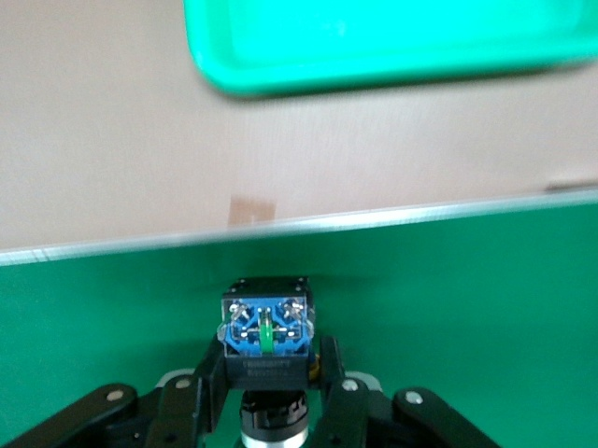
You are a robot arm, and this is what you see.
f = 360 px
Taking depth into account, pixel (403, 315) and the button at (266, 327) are 6.6 cm apart.
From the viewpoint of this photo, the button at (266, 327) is 13.9 cm away.
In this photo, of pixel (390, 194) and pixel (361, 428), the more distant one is pixel (390, 194).
